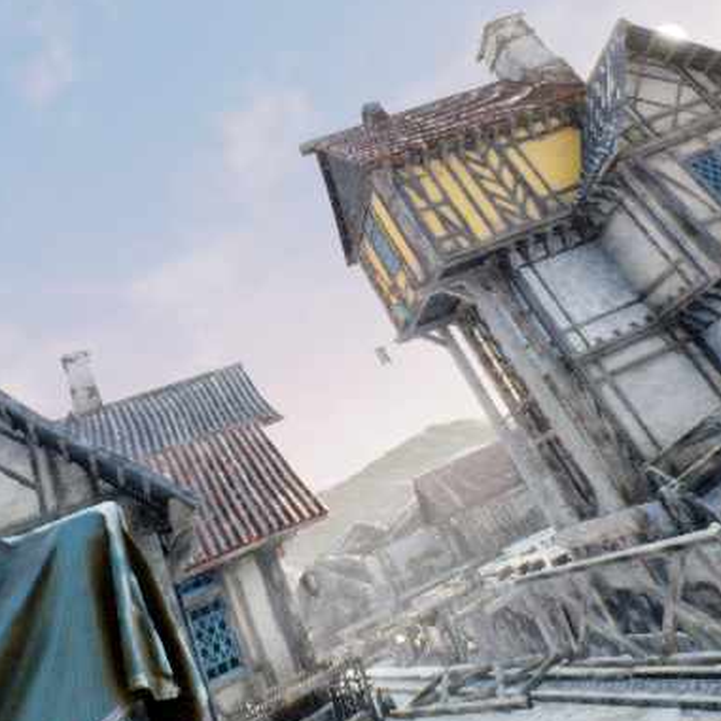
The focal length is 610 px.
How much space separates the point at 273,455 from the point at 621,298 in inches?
350

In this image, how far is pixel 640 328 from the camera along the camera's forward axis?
574 inches

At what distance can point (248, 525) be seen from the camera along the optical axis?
41.6 feet

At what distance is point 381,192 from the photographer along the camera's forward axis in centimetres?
1476

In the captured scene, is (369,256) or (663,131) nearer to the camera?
(663,131)

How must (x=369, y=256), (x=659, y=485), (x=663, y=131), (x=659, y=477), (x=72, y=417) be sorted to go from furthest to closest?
(x=72, y=417) → (x=369, y=256) → (x=663, y=131) → (x=659, y=485) → (x=659, y=477)

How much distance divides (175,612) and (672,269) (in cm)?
1172

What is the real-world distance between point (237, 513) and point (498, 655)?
49.8 feet

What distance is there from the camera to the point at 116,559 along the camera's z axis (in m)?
3.87

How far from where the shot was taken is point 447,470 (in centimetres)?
4567

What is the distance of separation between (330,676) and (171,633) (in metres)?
6.60

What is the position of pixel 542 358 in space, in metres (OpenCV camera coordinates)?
(3.97, -0.18, 14.40)

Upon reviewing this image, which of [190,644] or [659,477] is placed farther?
[659,477]

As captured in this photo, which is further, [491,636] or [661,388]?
[491,636]

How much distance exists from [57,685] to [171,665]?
715 millimetres

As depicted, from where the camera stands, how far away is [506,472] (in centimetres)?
4440

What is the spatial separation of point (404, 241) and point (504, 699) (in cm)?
932

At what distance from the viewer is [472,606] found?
2037 cm

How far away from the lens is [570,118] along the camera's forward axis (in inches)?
633

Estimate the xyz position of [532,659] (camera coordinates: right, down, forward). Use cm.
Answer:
(222, 390, 931)

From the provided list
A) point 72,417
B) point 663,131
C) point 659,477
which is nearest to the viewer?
point 659,477

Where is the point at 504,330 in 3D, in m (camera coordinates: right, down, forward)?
(3.17, -0.81, 14.37)

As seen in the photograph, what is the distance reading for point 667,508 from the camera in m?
12.8
